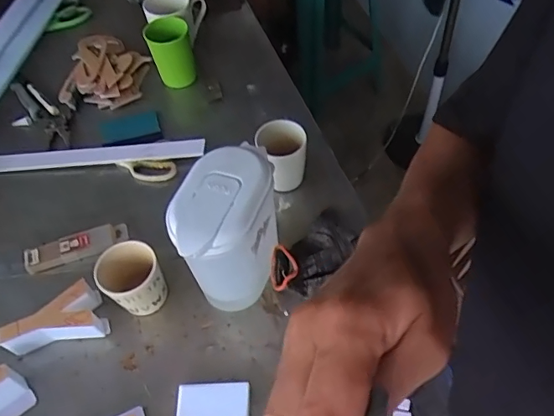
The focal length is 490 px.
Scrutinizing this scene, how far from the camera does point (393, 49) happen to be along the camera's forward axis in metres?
1.771

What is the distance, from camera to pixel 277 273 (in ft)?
2.192

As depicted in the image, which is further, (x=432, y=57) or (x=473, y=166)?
(x=432, y=57)

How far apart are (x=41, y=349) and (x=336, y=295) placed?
1.942ft

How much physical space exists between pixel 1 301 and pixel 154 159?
303mm

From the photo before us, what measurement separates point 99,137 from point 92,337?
35.9 cm

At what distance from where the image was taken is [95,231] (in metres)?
0.739

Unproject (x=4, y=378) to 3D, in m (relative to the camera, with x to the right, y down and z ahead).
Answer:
(-0.324, 0.204, 0.609)

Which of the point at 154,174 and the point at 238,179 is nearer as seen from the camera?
the point at 238,179

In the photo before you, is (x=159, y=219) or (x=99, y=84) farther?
(x=99, y=84)

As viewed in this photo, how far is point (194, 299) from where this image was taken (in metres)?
0.688

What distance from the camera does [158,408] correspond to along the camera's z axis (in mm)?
606

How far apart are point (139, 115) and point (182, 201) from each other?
41.1 centimetres

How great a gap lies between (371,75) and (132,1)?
914 mm

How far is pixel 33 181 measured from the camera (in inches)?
33.53

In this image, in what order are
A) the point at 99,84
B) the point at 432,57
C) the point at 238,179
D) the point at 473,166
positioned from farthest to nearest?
the point at 432,57 > the point at 99,84 > the point at 238,179 > the point at 473,166

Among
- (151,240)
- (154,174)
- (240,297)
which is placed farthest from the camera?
(154,174)

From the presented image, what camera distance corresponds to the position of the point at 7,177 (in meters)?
0.858

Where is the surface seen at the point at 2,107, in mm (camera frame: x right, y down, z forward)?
(-508, -186, 947)

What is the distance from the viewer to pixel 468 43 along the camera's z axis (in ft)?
4.683

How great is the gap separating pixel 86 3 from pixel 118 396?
3.264 feet

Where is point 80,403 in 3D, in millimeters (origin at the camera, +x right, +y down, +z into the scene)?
(-241, 241, 622)

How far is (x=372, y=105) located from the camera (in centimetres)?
177.0
